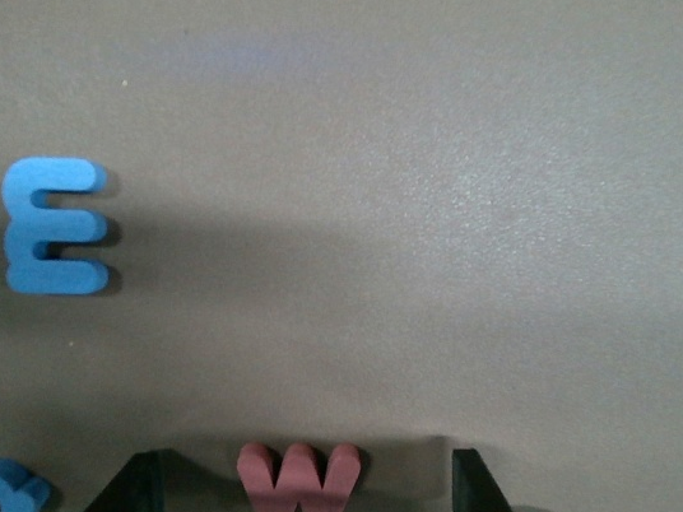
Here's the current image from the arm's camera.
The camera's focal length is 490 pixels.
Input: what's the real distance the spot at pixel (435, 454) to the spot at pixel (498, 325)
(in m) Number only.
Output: 0.045
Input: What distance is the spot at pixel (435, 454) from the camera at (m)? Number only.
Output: 0.150
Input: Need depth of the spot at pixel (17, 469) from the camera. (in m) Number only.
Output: 0.139
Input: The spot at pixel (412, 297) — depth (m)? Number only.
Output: 0.147
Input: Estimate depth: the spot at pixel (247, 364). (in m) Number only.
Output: 0.144
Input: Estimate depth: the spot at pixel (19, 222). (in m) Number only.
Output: 0.130
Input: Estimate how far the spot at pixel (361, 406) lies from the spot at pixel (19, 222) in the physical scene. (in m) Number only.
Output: 0.108
